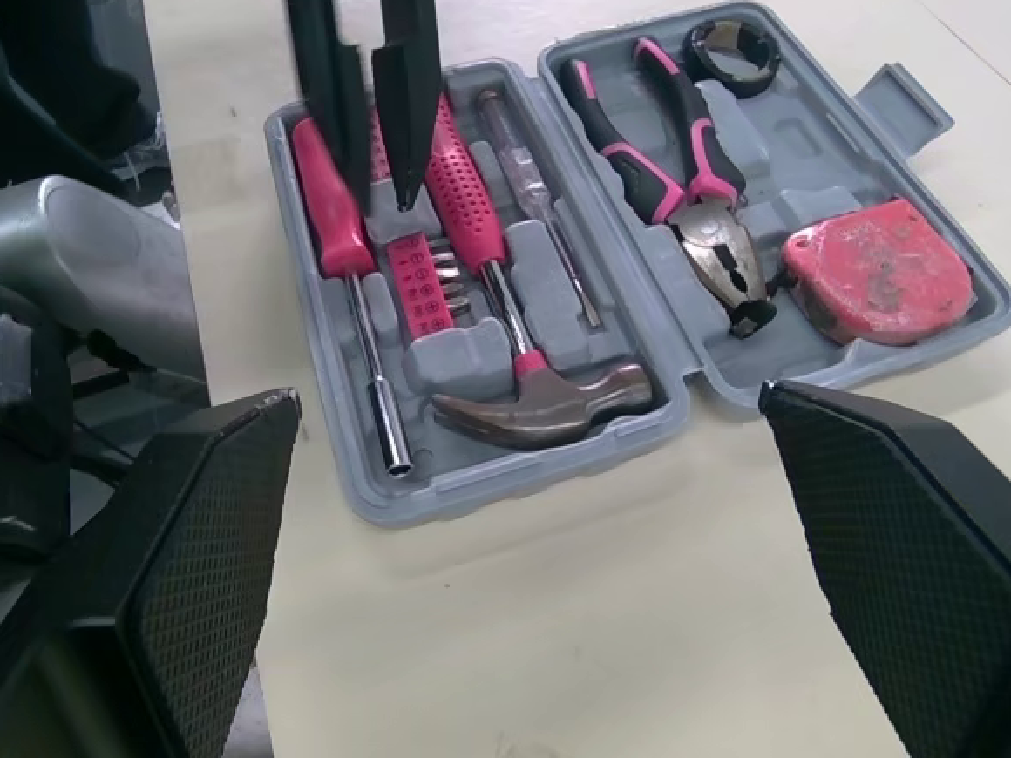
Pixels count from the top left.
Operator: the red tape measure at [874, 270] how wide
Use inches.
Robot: I'd say 2.3 in.
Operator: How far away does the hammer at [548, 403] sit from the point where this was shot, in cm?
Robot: Roughly 23.6 cm from the viewpoint.
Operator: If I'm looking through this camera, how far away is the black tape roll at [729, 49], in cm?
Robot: 34.0 cm, roughly.
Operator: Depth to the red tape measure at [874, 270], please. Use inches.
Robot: 10.0 in or so.
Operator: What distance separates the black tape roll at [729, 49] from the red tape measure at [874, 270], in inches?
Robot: Just about 5.8 in.
